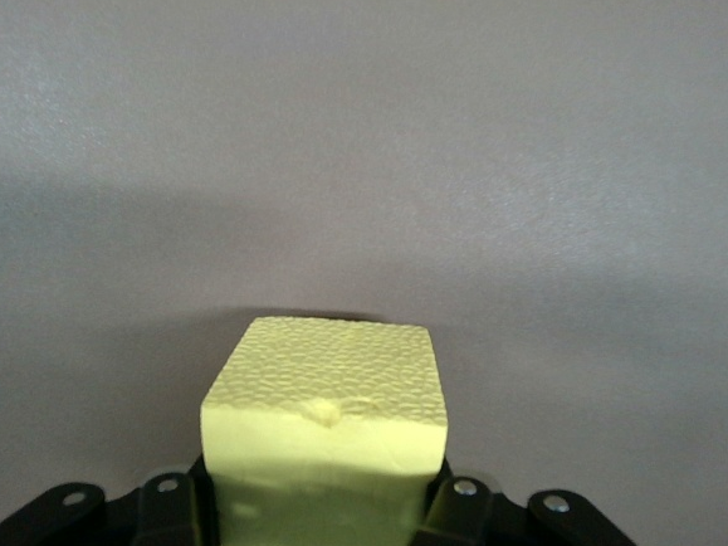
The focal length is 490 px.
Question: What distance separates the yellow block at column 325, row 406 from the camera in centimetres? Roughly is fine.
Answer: The depth is 12 centimeters.

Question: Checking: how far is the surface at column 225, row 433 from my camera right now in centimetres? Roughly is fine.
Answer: Maybe 12 centimeters.

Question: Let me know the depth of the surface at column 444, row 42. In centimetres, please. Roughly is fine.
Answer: Somewhere near 18 centimeters.

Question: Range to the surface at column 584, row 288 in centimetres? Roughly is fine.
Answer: Roughly 20 centimeters.

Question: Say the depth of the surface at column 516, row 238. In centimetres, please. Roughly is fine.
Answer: Its depth is about 19 centimeters.

